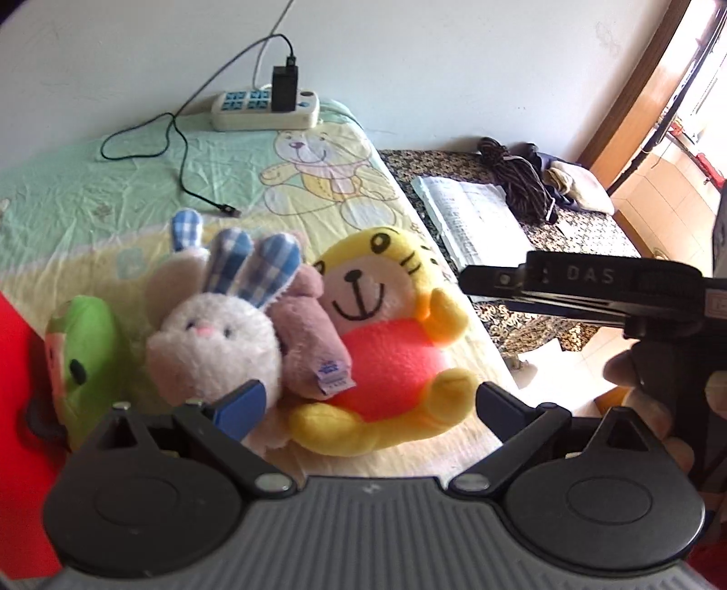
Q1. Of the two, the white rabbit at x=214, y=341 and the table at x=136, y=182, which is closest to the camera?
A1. the white rabbit

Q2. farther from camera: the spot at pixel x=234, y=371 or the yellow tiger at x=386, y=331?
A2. the yellow tiger at x=386, y=331

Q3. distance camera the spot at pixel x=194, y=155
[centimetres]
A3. 38.9 cm

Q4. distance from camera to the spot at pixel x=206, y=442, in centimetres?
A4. 7.1 cm

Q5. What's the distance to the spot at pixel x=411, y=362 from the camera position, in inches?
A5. 8.4 in

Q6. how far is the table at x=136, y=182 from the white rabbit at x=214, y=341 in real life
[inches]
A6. 13.4 in

